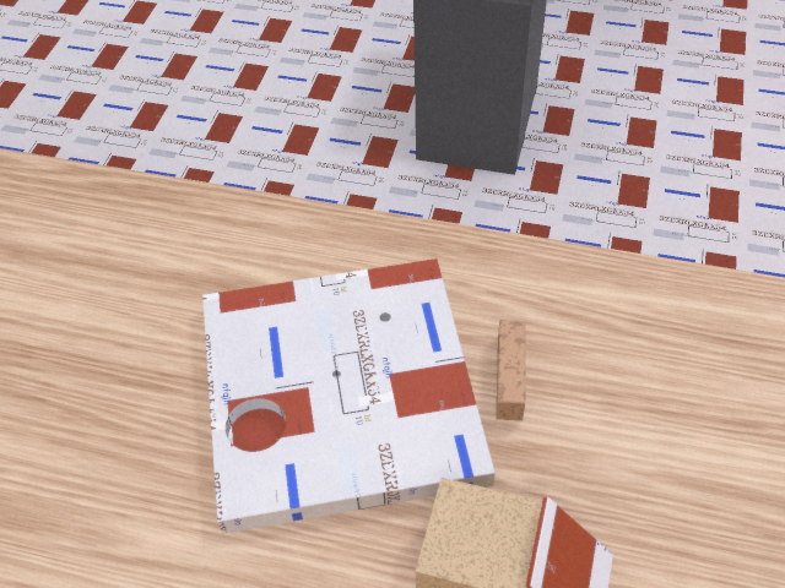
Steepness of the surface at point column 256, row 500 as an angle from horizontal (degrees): 0
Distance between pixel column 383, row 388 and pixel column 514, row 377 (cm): 9
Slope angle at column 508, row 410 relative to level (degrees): 90
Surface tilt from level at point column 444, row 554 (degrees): 0
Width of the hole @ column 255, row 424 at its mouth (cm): 4
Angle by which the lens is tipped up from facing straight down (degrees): 38
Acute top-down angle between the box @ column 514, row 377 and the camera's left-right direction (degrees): 85
